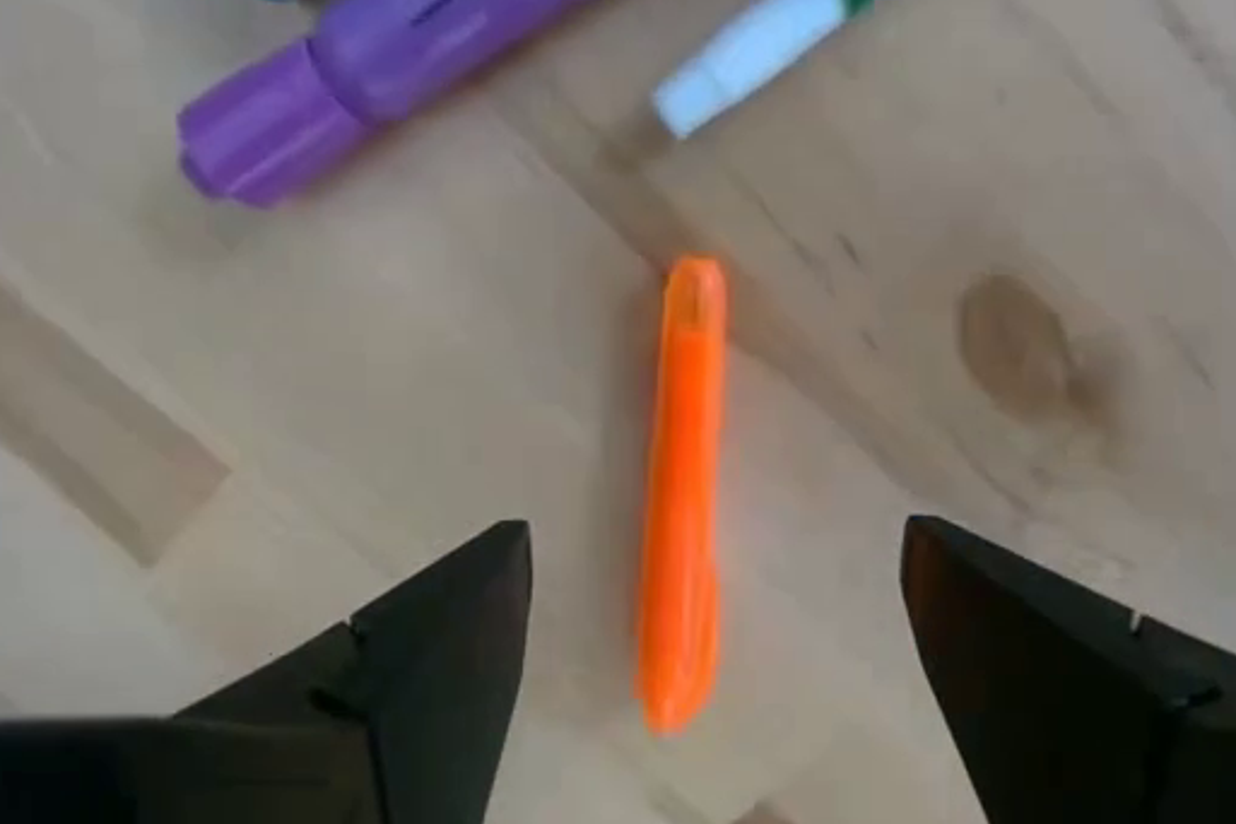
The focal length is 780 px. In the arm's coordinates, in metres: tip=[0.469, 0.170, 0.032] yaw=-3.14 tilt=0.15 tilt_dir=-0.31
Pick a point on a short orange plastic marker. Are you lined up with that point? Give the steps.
Short orange plastic marker: at (683, 492)
Where the gripper would land: (735, 464)
Offset right in the picture: about -0.009 m
Offset up in the picture: about -0.003 m
Picture right, in the arm's axes = (cos(yaw), sin(yaw)) = (cos(-3.14), sin(-3.14)) = (-1.000, -0.002)
Picture up, in the arm's axes = (-sin(yaw), cos(yaw)) = (0.002, -1.000)
Move = offset right * picture right + offset up * picture up = -0.009 * (-1.000, -0.002) + (-0.003) * (0.002, -1.000) = (0.009, 0.003) m
Goal = tip + move = (0.469, 0.170) + (0.009, 0.003) = (0.478, 0.173) m
Length of the move = sqrt(0.009^2 + 0.003^2) = 0.009 m
Lined up (within 0.02 m)? 0.009 < 0.02, so yes
